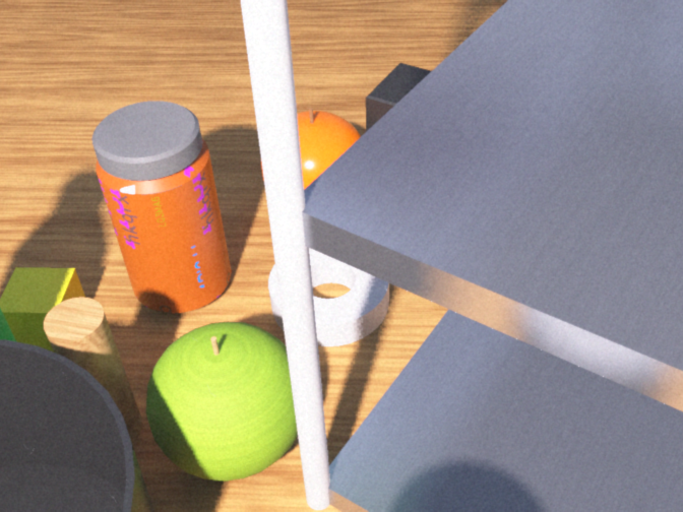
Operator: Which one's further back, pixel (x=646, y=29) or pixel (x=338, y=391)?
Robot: Pixel (x=338, y=391)
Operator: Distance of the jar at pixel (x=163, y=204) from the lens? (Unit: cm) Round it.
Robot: 43 cm
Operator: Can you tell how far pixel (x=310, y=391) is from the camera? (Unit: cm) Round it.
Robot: 33 cm
